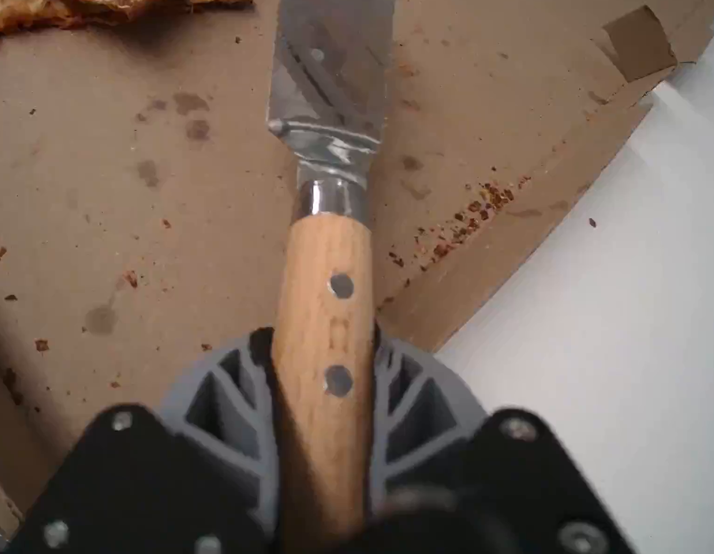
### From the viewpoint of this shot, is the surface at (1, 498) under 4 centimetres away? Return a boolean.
False

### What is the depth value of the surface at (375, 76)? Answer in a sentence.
It's about 15.8 centimetres away.

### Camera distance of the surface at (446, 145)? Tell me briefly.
About 22.9 centimetres.

